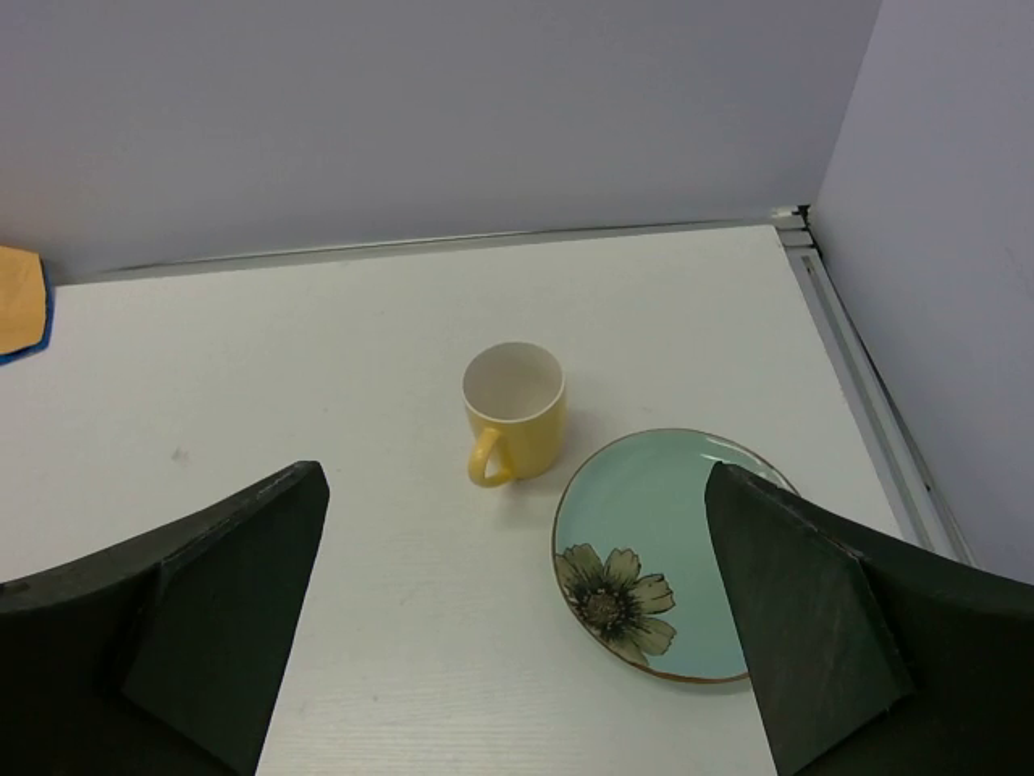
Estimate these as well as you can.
Prompt: Would the yellow cup be narrow enough for fingers opened to 3 centimeters? Return a boolean.
Response: False

Prompt: Which way does the plate located at (x=634, y=553) have to go in the picture to reach the yellow cup? Up or down?
Response: Up

